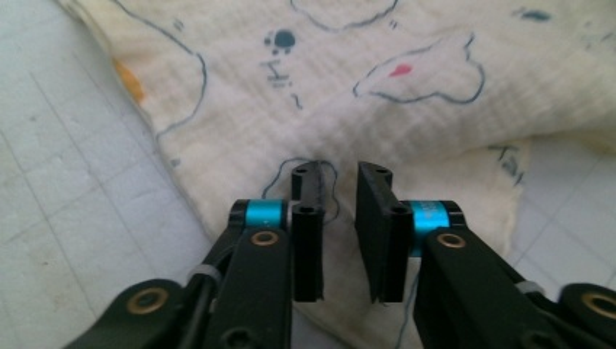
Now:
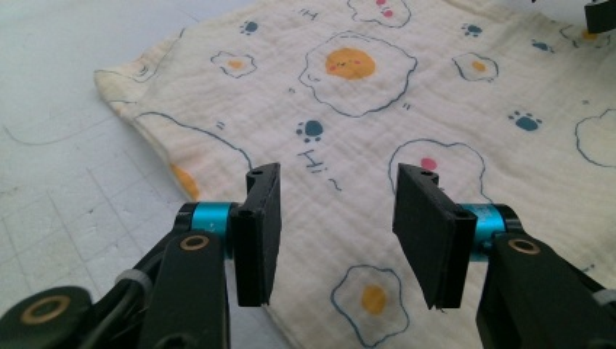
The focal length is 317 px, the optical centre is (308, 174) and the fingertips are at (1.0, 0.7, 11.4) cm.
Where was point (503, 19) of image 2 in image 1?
out of view
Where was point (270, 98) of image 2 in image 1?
[241, 1]
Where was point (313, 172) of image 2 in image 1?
[275, 86]
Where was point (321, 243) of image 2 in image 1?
[270, 160]
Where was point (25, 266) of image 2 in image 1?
out of view
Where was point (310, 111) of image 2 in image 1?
[283, 20]
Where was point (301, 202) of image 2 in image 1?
[255, 117]
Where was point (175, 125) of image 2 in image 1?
[123, 12]
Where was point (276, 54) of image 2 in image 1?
out of view
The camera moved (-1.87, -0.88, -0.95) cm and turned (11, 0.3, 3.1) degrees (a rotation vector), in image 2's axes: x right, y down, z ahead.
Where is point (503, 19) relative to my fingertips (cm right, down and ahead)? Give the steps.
In image 1: out of view, so can't triangulate
Estimated depth ~ 25.1 cm
Right of the camera ~ 15.7 cm
Down from the camera ~ -12.4 cm
From the fingertips = (right, down, depth) - fingertips = (15.7, -12.4, 25.1) - (1.0, 0.7, 11.4) = (14.7, -13.1, 13.7) cm
Would closing now pinch that exact spot? no
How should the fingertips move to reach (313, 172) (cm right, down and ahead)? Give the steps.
In image 1: (275, 86)
Lens distortion: small
Corrected for the turn = (275, 86) rotated by (-11, -0.3, -3.1) degrees = (271, 151)
Disparity in x = 271 - 313 = -42 px
Pixels from centre = 271 - 308 = -37 px
Depth = (focal length * move right - pixels from centre * move ahead) / disparity = (317 * (-1.87) - (-37) * (-0.95)) / (-42) = (-592.79 - 35.15) / (-42) = -627.94 / (-42) = 15.0 cm
Right of the camera = (x - centre x) * depth / focal length = (313 - 308) * 15.0 / 317 = 0.2 cm
Down from the camera = (y - centre y) * depth / focal length = (172 - 174) * 15.0 / 317 = -0.1 cm
From the fingertips = (right, down, depth) - fingertips = (0.2, -0.1, 15.0) - (1.0, 0.7, 11.4) = (-0.8, -0.8, 3.6) cm
Would closing now pinch that exact spot? no
